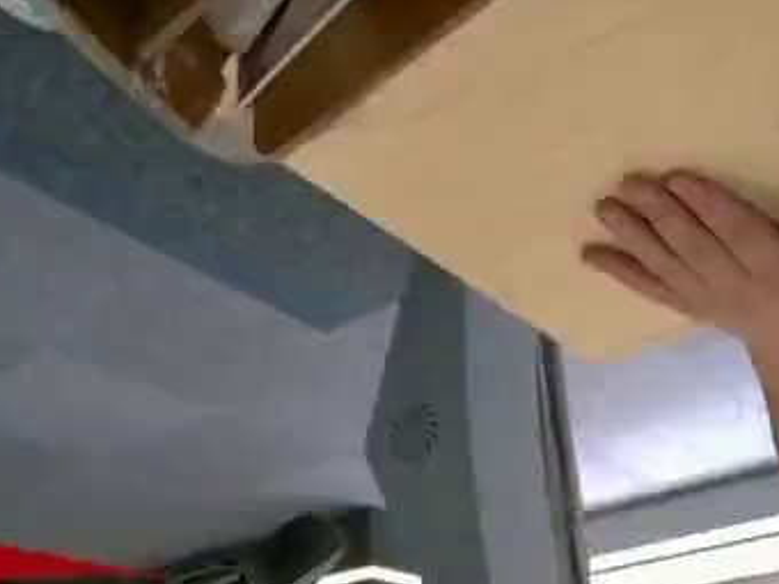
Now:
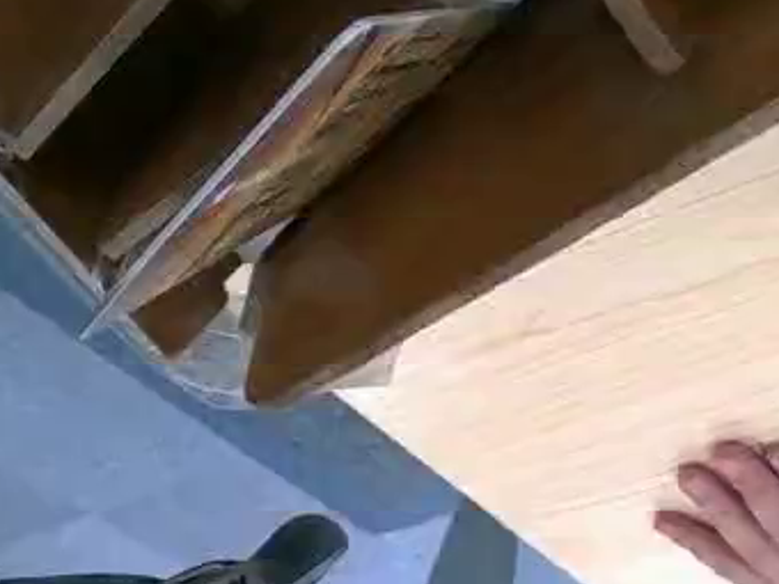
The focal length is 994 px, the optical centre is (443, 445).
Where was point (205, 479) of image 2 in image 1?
[155, 302]
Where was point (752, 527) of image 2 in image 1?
[661, 248]
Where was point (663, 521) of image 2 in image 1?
[588, 253]
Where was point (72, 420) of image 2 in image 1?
[13, 259]
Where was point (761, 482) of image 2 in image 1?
[665, 207]
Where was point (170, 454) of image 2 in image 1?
[117, 282]
